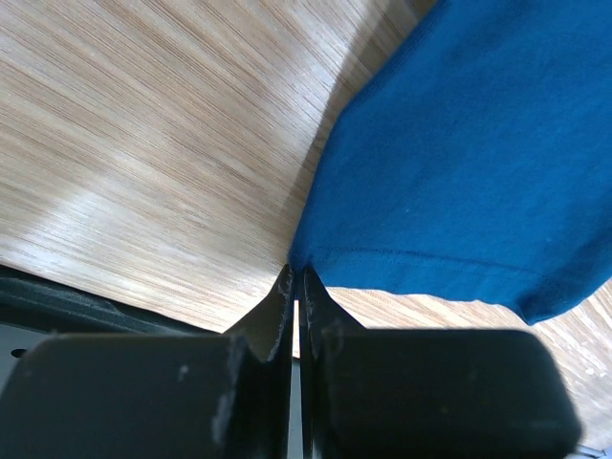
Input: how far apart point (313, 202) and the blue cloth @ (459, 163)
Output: 5.6 centimeters
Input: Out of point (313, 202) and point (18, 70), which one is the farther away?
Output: point (313, 202)
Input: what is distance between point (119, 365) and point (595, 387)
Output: 47.2 centimeters
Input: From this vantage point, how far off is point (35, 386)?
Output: 3.1 centimeters
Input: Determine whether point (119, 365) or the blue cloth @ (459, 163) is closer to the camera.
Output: point (119, 365)
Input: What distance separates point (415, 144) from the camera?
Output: 12.7 centimeters
